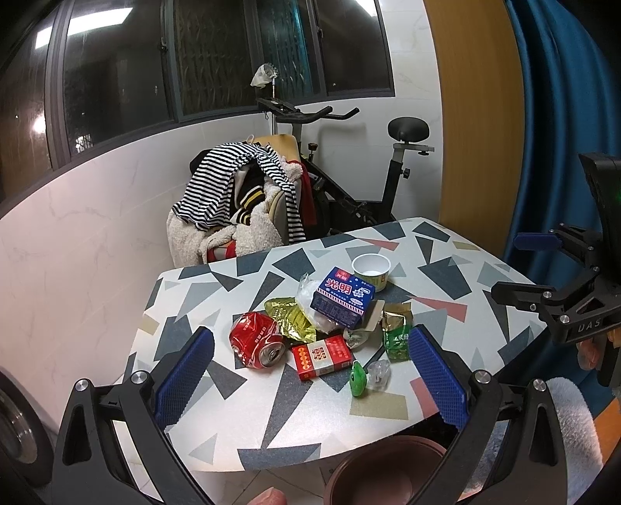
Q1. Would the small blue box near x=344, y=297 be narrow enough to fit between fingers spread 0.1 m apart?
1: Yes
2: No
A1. 1

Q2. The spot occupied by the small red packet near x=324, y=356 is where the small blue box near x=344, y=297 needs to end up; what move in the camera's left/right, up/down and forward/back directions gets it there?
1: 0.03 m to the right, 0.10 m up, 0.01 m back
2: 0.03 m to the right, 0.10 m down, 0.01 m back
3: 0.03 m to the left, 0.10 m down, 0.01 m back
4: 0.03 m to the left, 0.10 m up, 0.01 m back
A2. 3

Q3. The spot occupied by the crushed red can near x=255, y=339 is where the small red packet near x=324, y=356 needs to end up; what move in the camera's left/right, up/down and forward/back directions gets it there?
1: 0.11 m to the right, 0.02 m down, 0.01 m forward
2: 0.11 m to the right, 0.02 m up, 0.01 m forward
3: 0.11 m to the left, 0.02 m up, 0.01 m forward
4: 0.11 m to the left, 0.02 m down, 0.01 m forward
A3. 3

